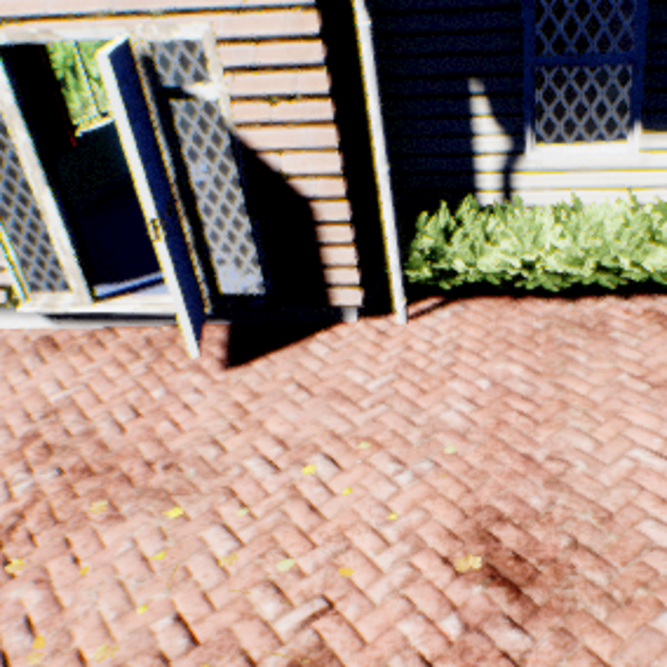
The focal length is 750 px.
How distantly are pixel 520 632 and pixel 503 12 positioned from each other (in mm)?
5296

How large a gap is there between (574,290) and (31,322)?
17.5 feet

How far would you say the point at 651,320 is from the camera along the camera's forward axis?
630 centimetres

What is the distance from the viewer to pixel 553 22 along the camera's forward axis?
22.8ft

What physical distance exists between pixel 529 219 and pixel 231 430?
3.19 m

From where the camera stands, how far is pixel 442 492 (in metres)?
4.69

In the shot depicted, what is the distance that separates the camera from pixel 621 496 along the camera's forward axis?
14.1 ft

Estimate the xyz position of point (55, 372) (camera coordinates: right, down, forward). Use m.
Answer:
(-2.36, 0.42, 7.34)

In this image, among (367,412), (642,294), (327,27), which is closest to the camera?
(367,412)

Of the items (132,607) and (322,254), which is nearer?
(132,607)

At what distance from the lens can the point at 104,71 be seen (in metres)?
5.69

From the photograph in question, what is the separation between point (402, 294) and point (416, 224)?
696 mm

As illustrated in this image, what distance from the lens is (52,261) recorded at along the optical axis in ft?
27.1

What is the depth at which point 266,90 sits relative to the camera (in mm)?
6464

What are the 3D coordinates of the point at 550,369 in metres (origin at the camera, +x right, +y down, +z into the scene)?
(1.74, 0.29, 5.84)

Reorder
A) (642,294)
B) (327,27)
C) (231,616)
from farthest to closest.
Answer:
(642,294) → (327,27) → (231,616)

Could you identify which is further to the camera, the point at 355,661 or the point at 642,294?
the point at 642,294

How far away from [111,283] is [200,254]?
1547 mm

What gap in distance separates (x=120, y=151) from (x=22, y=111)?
480cm

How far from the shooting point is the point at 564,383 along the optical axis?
5609mm

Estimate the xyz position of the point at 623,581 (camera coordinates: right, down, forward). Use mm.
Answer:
(1546, 1322, 3678)

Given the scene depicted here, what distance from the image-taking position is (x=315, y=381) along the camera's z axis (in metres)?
6.32
